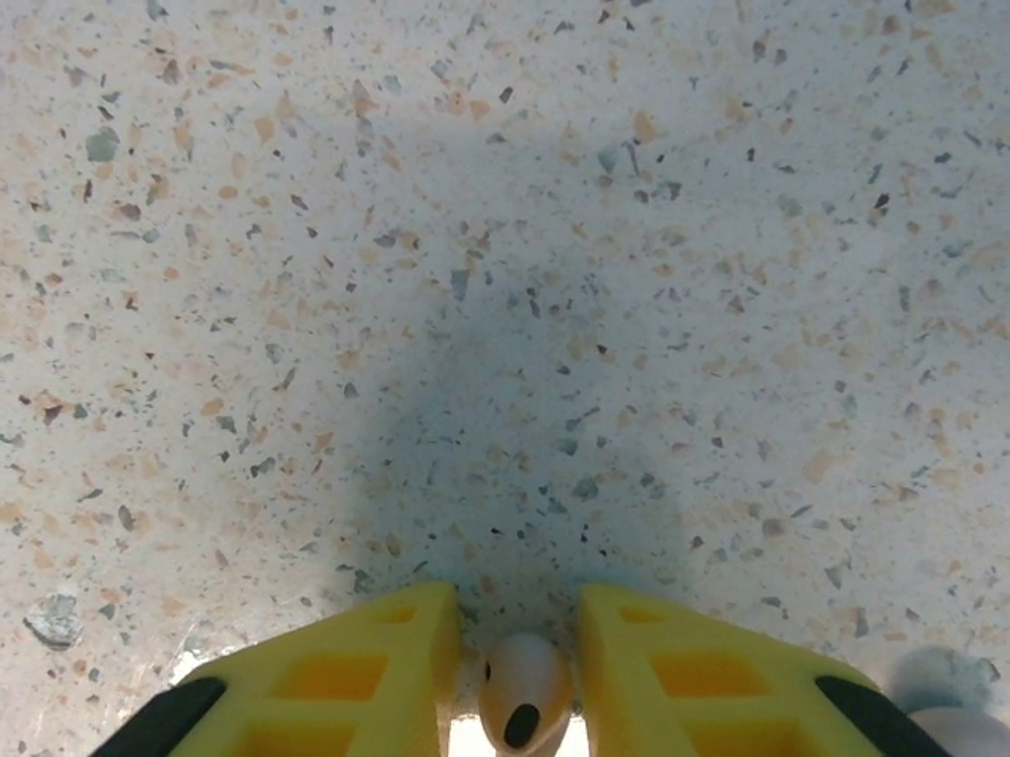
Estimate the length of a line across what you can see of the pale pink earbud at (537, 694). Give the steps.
True span ≈ 1.4 cm
Edge pixels: (478, 694), (573, 694)
Apparent span = 573 - 478 = 95 px
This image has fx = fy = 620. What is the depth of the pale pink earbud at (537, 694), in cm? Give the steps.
Depth = focal length * true span / apparent span = 620 * 1.4 / 95 = 9.1 cm
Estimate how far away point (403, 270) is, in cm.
8.9
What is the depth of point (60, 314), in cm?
8.9
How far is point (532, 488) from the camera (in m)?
0.092
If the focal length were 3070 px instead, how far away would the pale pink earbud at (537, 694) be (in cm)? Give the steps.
Depth = focal length * true span / apparent span = 3070 * 1.4 / 95 = 45.2 cm
